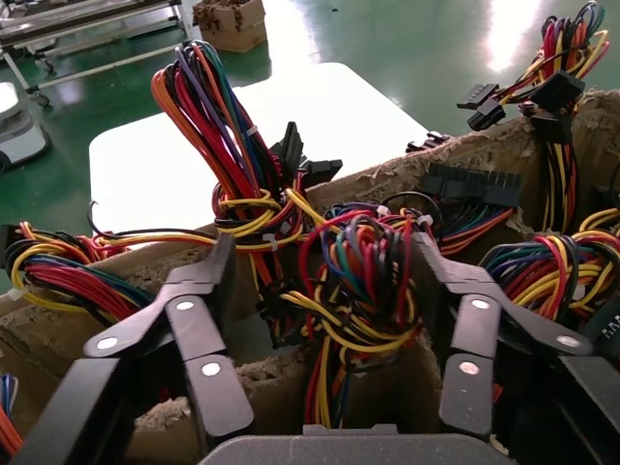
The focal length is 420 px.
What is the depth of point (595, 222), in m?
0.206
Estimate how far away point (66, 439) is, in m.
0.071
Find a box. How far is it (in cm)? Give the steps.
Position in the image: (229, 19)
Edge pixels: (199, 26), (264, 26)
Size in the image = 264 − 199 = 65 px
Physical size ≈ 42.4 cm
Depth = focal length × physical size ÷ size in the image = 420 × 42.4 ÷ 65 = 274.0 cm
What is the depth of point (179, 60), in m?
0.165
